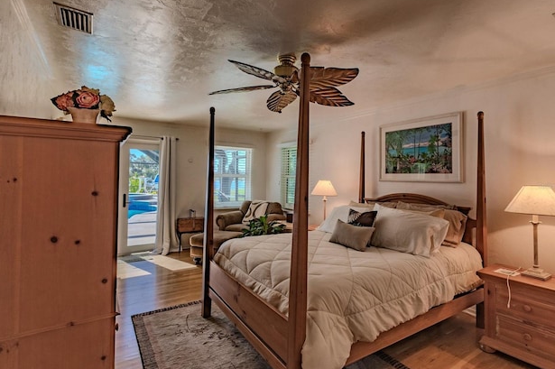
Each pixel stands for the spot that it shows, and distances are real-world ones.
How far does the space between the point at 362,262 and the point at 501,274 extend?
1.21 meters

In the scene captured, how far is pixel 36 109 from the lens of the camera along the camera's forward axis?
2371 mm

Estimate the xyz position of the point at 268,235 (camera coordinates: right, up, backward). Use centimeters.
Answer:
(-10, -55, -307)

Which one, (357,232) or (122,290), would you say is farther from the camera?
(122,290)

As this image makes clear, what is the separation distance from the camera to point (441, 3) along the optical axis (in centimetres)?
165

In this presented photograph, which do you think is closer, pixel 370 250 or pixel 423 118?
pixel 370 250

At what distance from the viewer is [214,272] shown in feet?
9.15

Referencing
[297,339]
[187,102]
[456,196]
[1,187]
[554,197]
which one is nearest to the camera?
[1,187]

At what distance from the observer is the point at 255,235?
10.6ft

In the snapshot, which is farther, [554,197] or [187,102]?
[187,102]

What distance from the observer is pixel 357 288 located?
6.08ft

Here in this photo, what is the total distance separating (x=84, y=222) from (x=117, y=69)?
225cm

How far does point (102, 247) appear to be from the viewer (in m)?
1.08

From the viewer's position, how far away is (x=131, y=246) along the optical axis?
526 cm

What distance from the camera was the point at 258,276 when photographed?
2120 millimetres

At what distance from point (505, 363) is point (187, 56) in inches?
139

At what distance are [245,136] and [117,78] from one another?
11.2ft

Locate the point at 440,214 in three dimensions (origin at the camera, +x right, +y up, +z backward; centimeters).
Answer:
(165, -30, -289)

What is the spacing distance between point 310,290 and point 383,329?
0.58m

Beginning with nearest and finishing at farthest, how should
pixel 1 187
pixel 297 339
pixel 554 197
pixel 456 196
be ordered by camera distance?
pixel 1 187, pixel 297 339, pixel 554 197, pixel 456 196

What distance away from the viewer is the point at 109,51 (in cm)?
238

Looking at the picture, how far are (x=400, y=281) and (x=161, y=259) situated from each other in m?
4.07

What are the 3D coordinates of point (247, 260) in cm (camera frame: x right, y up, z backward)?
(-24, -61, -233)
